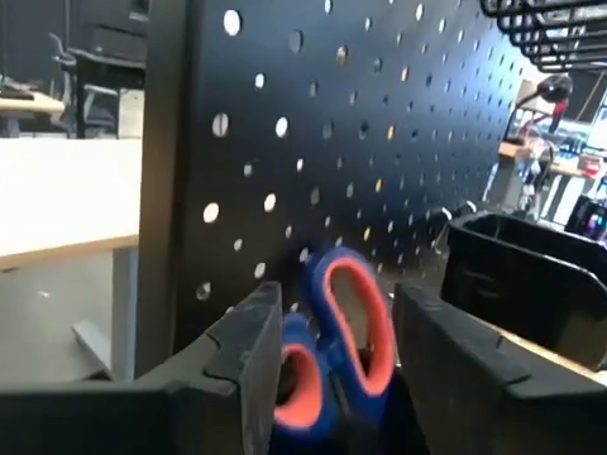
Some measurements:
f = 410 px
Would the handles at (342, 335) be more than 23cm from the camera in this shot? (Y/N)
N
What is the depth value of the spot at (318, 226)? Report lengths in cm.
16.6cm
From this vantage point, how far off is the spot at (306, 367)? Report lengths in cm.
15.5cm
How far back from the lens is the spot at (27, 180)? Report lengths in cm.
86.7cm
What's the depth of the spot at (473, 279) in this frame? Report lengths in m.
0.259m
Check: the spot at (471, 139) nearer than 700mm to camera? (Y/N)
Y
